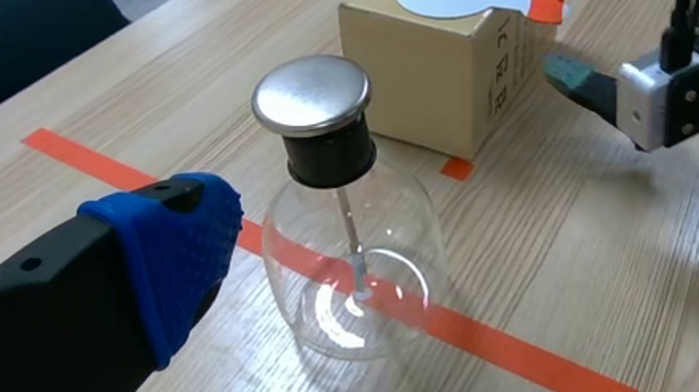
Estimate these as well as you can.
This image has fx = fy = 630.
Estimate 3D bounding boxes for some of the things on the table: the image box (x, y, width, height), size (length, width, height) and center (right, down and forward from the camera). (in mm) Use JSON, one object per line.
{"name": "clear glass bottle", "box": [252, 56, 195, 303], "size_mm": [80, 63, 152], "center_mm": [1, 18, 304]}

